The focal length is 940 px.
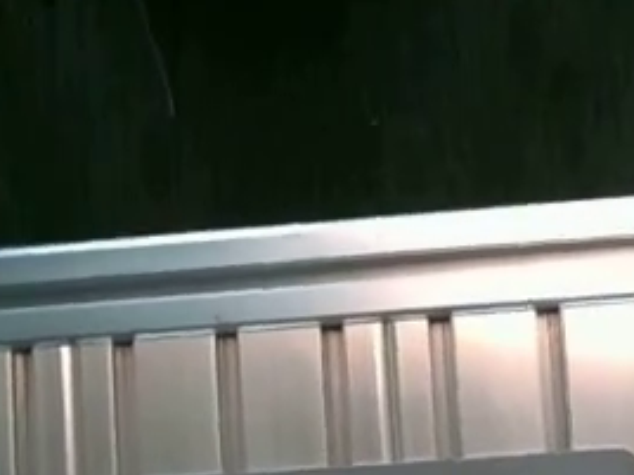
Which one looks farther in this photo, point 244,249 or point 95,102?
point 95,102

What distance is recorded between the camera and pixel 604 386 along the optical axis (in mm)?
318

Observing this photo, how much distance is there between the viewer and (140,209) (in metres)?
1.23

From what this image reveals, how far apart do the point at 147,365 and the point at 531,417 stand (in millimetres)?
141

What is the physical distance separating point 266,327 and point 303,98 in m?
0.87

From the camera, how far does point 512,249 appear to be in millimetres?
332

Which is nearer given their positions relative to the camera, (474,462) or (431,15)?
(474,462)

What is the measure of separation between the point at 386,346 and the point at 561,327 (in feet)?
0.21

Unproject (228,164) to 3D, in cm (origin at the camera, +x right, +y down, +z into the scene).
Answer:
(-10.5, -8.9, 120.8)

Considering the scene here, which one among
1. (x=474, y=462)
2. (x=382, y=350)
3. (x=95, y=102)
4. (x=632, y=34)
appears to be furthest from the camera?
(x=95, y=102)

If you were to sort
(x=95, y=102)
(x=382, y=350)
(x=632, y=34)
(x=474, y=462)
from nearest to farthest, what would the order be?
(x=474, y=462)
(x=382, y=350)
(x=632, y=34)
(x=95, y=102)

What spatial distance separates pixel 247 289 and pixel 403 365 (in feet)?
0.21

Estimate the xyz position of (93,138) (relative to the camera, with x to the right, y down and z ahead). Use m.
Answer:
(-0.274, -0.122, 1.257)

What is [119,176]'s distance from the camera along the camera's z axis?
124.2cm

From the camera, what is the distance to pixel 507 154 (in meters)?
1.12

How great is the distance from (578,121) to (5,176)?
72.1 centimetres

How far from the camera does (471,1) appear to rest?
1160 millimetres

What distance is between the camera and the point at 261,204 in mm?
1190

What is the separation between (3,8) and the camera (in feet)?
4.30

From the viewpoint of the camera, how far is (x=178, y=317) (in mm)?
353

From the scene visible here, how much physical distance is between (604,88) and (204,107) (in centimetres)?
49.3

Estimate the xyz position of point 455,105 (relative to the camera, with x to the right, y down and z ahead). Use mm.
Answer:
(169, -161, 1145)

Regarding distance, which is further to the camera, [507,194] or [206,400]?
[507,194]
